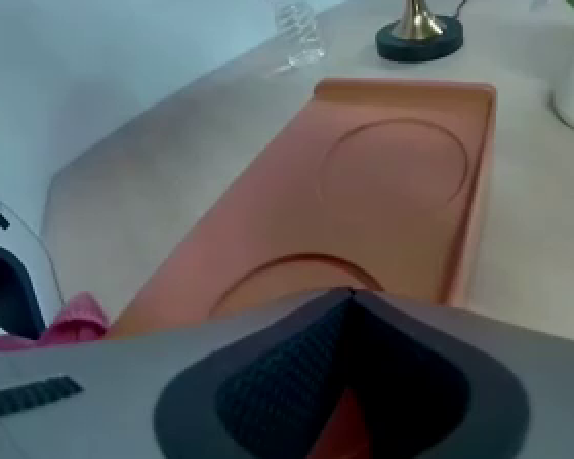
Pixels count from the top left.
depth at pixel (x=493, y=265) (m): 0.17
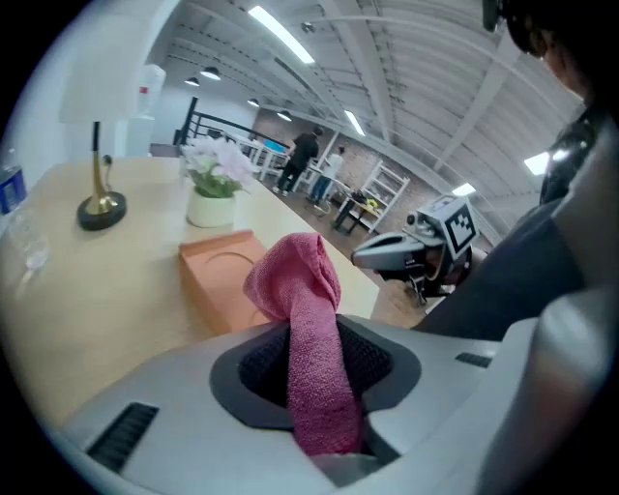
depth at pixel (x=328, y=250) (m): 0.54
